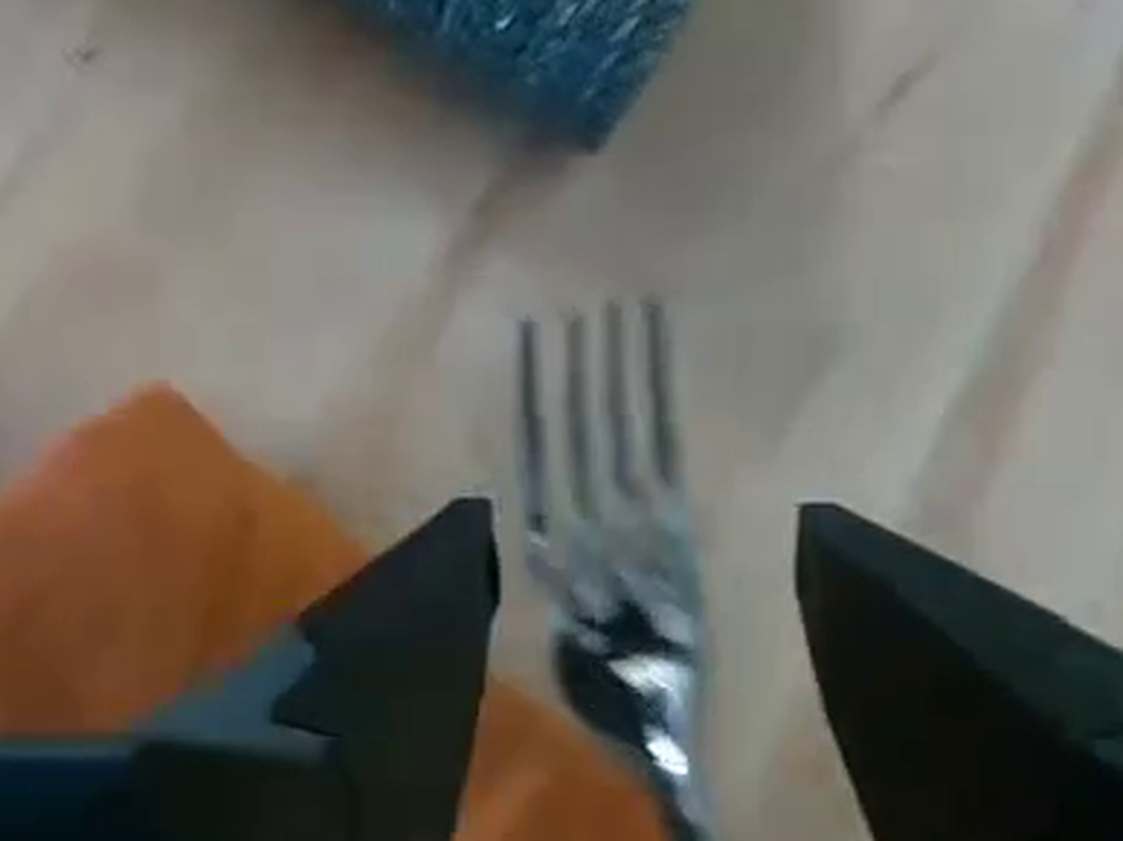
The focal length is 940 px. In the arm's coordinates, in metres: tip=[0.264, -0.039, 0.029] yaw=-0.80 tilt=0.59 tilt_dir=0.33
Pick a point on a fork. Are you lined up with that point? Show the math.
Fork: at (602, 511)
Spot straight below the gripper: (557, 555)
Gap right in the picture ≈ 0.007 m
Gap up in the picture ≈ 0.007 m
Picture right, in the arm's axes = (cos(yaw), sin(yaw)) = (cos(-0.80), sin(-0.80)) = (0.697, -0.717)
Picture up, in the arm's axes = (-sin(yaw), cos(yaw)) = (0.717, 0.697)
Move = gap right * picture right + gap up * picture up = 0.007 * (0.697, -0.717) + 0.007 * (0.717, 0.697) = (0.010, 0.000) m
New position = tip + move = (0.264, -0.039) + (0.010, 0.000) = (0.274, -0.039) m
Length of the move = sqrt(0.010^2 + 0.000^2) = 0.010 m
Lined up (within 0.02 m)? 0.010 < 0.02, so yes
